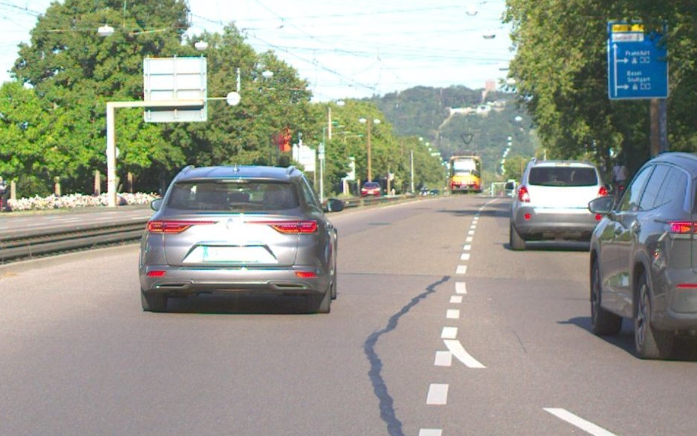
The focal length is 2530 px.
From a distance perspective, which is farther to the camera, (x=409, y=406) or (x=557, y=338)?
(x=557, y=338)

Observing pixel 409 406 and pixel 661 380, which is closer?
pixel 409 406

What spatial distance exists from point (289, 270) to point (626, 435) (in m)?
9.20

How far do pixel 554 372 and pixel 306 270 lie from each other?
5143mm

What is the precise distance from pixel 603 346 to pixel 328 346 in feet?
7.44

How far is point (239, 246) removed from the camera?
23224 millimetres

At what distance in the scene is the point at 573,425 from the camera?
584 inches

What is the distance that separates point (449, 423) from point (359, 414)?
602 millimetres

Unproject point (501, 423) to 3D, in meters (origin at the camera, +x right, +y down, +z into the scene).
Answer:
(0.88, 1.18, 14.68)

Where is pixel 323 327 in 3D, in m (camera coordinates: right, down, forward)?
(-0.22, 0.96, 22.34)

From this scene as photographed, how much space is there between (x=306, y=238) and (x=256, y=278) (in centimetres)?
59

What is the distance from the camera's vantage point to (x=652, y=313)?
2042 cm

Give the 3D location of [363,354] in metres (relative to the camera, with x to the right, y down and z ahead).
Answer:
(0.12, 1.05, 19.71)

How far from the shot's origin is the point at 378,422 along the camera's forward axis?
576 inches

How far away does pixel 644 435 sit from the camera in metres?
14.4

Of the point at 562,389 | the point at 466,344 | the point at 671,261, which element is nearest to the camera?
the point at 562,389

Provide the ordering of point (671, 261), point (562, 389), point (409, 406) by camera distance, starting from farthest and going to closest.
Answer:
point (671, 261) > point (562, 389) > point (409, 406)

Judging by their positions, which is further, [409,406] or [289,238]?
[289,238]

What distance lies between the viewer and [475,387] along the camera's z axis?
55.8 ft

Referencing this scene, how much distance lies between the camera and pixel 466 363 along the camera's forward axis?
1899cm

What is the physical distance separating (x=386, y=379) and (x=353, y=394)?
1.06 metres

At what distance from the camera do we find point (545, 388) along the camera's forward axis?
17149 millimetres

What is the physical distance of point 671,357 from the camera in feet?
63.4
